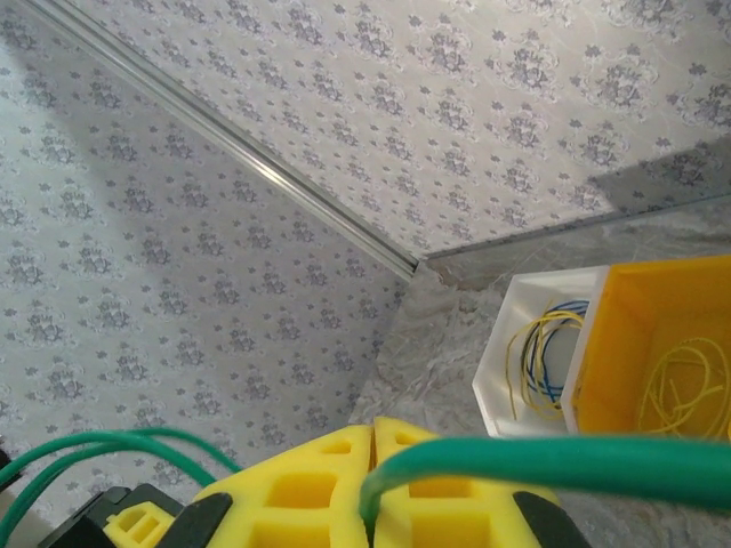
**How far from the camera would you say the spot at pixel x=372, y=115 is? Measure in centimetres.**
Around 60.8 centimeters.

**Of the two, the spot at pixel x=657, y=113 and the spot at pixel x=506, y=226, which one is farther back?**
The spot at pixel x=506, y=226 sits farther back.

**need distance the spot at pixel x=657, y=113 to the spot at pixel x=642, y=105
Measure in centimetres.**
1.7 centimeters or so.

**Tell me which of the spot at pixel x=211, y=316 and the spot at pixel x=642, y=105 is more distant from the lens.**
My answer is the spot at pixel x=211, y=316.

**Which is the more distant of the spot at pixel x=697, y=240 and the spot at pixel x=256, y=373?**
Probably the spot at pixel x=256, y=373.

